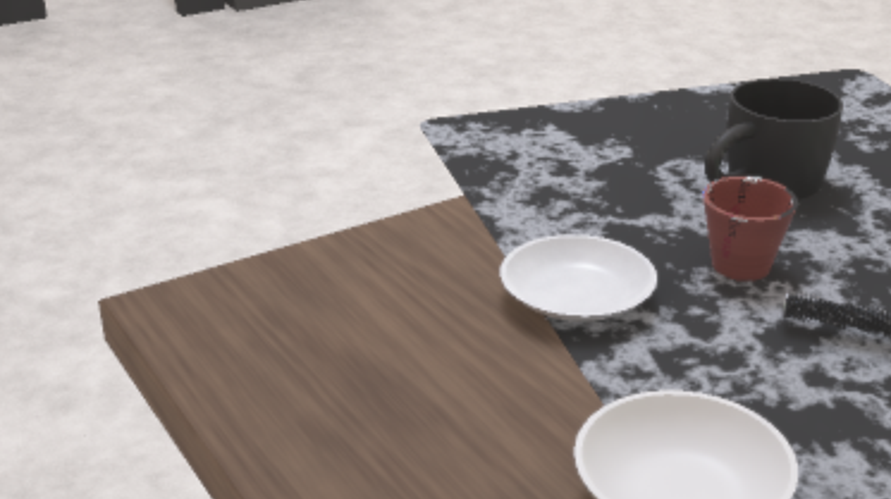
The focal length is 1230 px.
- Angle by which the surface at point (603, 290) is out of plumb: 90°
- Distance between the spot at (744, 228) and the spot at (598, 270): 9 cm
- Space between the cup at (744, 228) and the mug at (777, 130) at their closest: 4 cm
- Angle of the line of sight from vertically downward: 60°
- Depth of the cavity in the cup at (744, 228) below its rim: 4 cm
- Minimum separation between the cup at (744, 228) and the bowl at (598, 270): 4 cm
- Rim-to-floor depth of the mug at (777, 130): 5 cm
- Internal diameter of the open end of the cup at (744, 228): 5 cm
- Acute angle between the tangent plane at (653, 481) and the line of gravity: 90°
